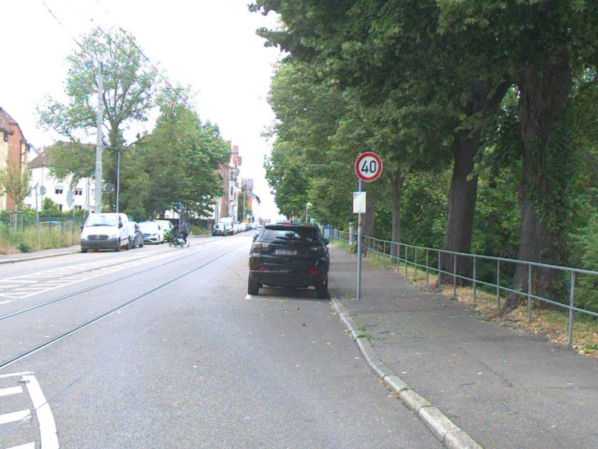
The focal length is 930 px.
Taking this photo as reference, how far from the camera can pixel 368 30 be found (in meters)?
11.9

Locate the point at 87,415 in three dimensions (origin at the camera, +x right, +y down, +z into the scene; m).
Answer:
(-1.69, 1.46, 7.37)

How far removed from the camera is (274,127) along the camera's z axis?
44232mm

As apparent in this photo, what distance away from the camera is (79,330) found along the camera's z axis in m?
13.0

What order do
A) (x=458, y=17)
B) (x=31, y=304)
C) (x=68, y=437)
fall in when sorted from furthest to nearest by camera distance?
(x=31, y=304)
(x=458, y=17)
(x=68, y=437)

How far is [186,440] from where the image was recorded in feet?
21.5

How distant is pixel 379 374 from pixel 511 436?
3.33 m

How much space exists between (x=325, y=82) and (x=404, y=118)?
9.72 meters

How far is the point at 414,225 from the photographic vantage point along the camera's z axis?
54.0 m

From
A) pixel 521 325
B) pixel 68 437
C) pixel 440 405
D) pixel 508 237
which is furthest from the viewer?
pixel 508 237

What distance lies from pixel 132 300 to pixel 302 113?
60.1ft

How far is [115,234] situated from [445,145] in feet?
86.3

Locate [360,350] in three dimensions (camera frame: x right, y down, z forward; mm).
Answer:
(793, 1529, 11770)

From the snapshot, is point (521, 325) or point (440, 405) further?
point (521, 325)

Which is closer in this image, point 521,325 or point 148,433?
point 148,433

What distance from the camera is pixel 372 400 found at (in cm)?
828

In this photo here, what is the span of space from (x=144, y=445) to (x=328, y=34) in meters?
9.15

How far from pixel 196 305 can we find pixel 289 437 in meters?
10.7

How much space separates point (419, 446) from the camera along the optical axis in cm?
651

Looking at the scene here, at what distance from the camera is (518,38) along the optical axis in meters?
13.9

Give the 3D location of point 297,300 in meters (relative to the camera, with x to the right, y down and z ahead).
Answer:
(-0.02, 1.53, 19.61)

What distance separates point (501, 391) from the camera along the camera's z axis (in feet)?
26.7

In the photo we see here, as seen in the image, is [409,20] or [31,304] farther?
[31,304]
